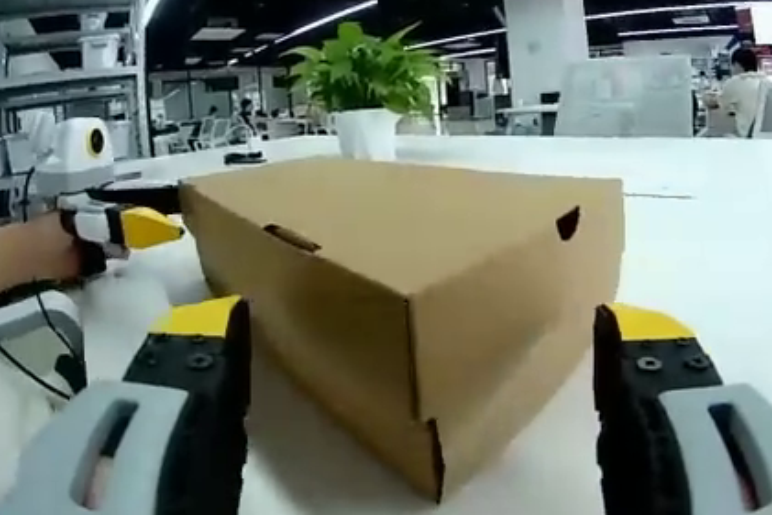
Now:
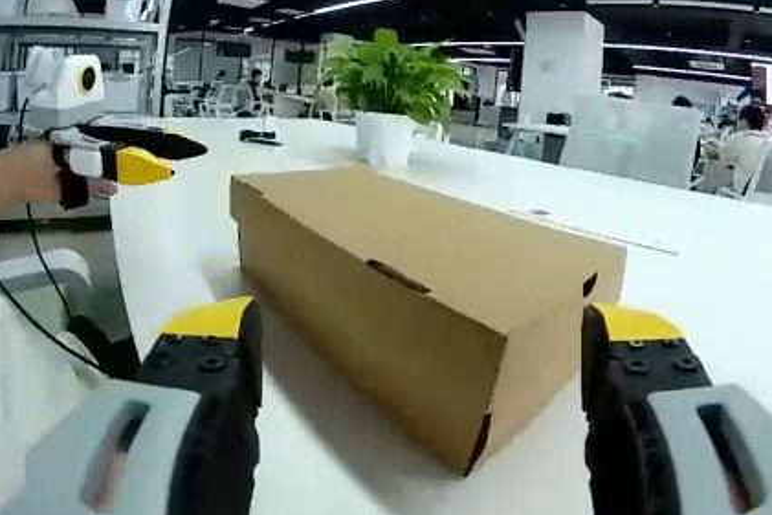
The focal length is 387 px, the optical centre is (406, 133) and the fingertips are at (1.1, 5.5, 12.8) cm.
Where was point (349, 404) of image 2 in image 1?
[316, 429]
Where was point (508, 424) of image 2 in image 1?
[488, 429]
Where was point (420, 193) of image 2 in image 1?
[377, 165]
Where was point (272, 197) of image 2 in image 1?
[210, 191]
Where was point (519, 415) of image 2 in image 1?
[502, 415]
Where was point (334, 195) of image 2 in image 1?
[276, 182]
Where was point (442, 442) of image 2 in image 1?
[405, 461]
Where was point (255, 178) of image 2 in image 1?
[203, 179]
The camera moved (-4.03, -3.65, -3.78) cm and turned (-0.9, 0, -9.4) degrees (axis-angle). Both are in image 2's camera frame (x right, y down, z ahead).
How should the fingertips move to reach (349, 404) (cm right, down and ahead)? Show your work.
In image 1: (316, 429)
Lens distortion: too large to triangulate
Depth by eye: about 18.9 cm
Right of the camera: about -3.5 cm
Down from the camera: about 16.4 cm
Offset = (right, down, depth) - fingertips = (-3.5, 16.4, 18.9) - (1.1, 5.5, 12.8) = (-4.6, 10.9, 6.1) cm
Between the fingers? no
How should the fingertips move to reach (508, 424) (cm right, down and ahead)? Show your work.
In image 1: (488, 429)
Lens distortion: too large to triangulate
Depth by eye: about 14.9 cm
Right of the camera: about 5.2 cm
Down from the camera: about 14.8 cm
Offset = (right, down, depth) - fingertips = (5.2, 14.8, 14.9) - (1.1, 5.5, 12.8) = (4.1, 9.3, 2.1) cm
Between the fingers? no
